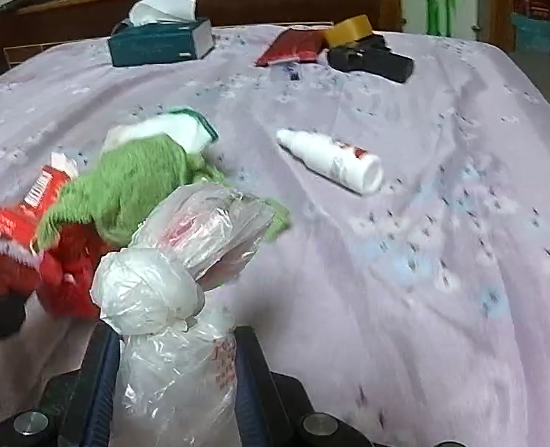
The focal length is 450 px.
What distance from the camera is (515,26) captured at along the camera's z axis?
3264 millimetres

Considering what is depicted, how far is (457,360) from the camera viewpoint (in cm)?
20.5

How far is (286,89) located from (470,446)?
42.5 cm

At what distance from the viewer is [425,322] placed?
0.741ft

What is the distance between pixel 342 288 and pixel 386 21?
82.0cm

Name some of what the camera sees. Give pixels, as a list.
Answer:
- knotted clear plastic bag [178,345]

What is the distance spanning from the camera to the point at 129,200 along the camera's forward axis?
0.794 ft

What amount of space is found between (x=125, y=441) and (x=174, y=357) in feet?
0.092

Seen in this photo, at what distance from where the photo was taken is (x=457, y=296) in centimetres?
23.9

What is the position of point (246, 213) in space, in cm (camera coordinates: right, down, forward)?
(-0.9, -0.3, 13.4)

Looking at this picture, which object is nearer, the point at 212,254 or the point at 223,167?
the point at 212,254

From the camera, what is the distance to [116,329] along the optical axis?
0.104m

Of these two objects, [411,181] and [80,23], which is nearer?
[411,181]

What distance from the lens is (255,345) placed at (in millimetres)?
108

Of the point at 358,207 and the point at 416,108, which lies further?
the point at 416,108

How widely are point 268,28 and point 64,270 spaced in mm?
631

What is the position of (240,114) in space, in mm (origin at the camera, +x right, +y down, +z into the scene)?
(-33, -111, 453)

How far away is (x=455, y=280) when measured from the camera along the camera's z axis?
9.83 inches
